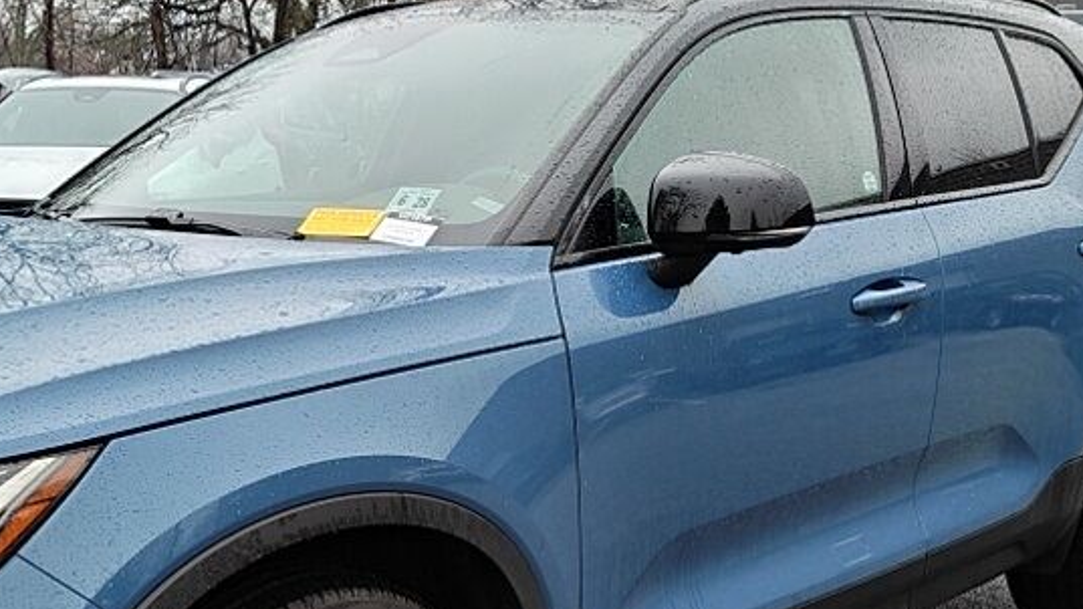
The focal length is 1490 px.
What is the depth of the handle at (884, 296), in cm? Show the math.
Edges: (850, 308), (928, 287)
Real size ≈ 14.8 cm
Apparent size = sqrt((928 - 850)^2 + (308 - 287)^2) = 81 px
Distance = focal length * real size / apparent size = 1490 * 14.8 / 81 = 272.2 cm
